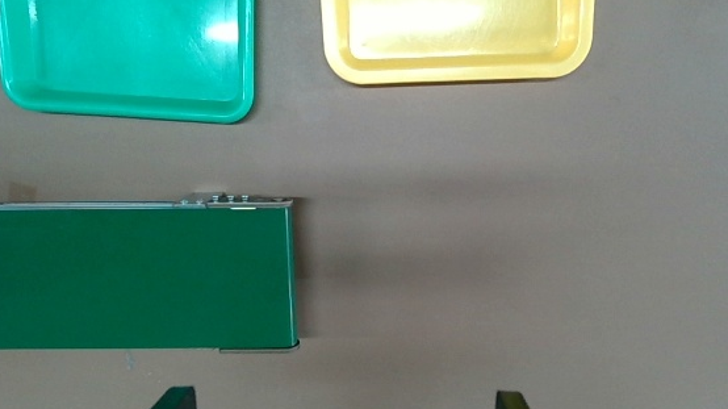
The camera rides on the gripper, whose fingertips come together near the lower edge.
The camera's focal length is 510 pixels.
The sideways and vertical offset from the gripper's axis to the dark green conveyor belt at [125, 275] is 24.6 cm left and 3.8 cm down.
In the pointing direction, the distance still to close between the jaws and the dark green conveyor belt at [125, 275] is 34.4 cm.
